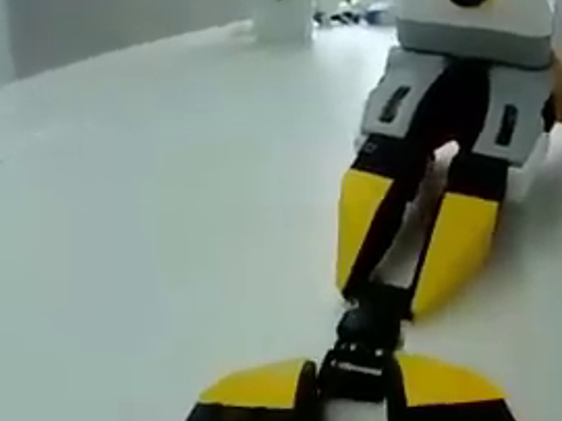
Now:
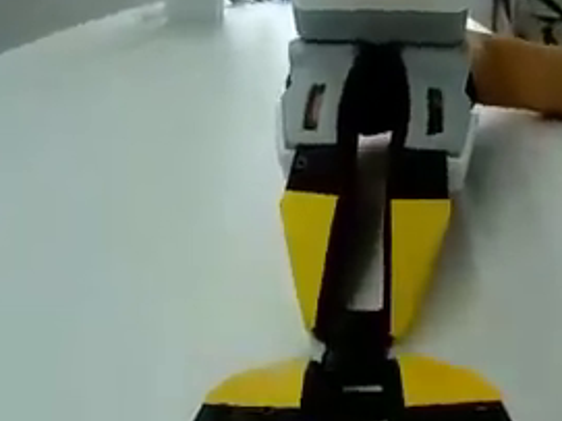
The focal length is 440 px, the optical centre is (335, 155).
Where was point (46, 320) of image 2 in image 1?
[142, 301]
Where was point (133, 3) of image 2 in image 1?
[222, 20]
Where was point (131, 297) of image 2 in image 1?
[230, 286]
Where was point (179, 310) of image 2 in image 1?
[277, 299]
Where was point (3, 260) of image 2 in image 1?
[97, 245]
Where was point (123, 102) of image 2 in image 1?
[217, 112]
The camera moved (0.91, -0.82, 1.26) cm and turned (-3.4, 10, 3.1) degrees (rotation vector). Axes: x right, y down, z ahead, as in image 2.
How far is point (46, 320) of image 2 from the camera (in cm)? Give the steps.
In image 1: (142, 301)
Lens distortion: too large to triangulate
Depth ≈ 13.3 cm
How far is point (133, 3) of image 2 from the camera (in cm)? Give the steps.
In image 1: (222, 20)
Lens distortion: too large to triangulate
Depth ≈ 221.2 cm
